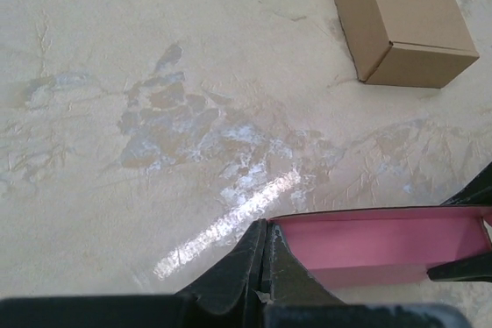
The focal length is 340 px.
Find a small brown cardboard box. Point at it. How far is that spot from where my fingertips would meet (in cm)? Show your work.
Where the fingertips would meet: at (267, 231), depth ~ 14.8 cm
Small brown cardboard box: at (402, 20), depth ~ 29.1 cm
Forward = object depth - fingertip depth = 29.1 - 14.8 = 14.3 cm
Right of the fingertips ~ 10.8 cm
Down from the fingertips ~ -15.7 cm
Total distance = sqrt(forward**2 + right**2 + down**2) = sqrt(14.3**2 + 10.8**2 + (-15.7)**2) = 23.8 cm
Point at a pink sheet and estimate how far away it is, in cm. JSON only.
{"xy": [374, 246], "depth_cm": 16.5}
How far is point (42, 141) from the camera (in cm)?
22.8
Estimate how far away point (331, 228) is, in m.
0.16
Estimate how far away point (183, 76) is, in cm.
27.5
